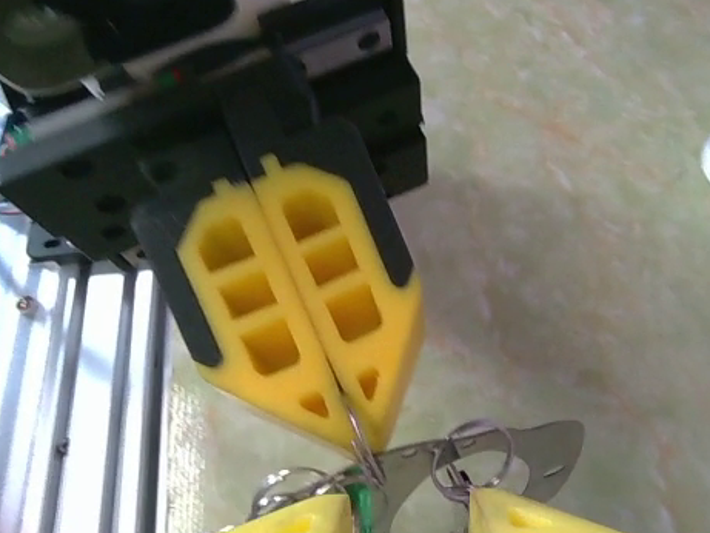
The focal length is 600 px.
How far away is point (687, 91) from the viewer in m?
0.465

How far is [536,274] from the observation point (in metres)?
0.379

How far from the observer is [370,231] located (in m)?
0.129

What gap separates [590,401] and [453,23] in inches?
13.60

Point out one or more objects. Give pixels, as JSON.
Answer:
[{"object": "flat metal plate", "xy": [536, 456]}]

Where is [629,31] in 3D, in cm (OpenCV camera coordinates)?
(23.7, -20.3, 50.6)

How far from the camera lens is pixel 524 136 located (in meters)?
0.444

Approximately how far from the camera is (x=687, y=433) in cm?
31.9

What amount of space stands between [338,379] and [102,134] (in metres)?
0.075

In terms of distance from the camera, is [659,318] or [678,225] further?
[678,225]

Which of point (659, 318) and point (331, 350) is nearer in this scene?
point (331, 350)

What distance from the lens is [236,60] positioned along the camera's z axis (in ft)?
0.472

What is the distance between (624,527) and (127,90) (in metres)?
0.300

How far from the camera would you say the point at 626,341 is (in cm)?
35.1

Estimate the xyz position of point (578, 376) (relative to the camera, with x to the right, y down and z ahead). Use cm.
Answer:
(13.0, 6.4, 34.0)

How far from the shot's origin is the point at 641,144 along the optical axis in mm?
436

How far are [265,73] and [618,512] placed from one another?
0.927 ft

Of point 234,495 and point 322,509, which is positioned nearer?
point 322,509
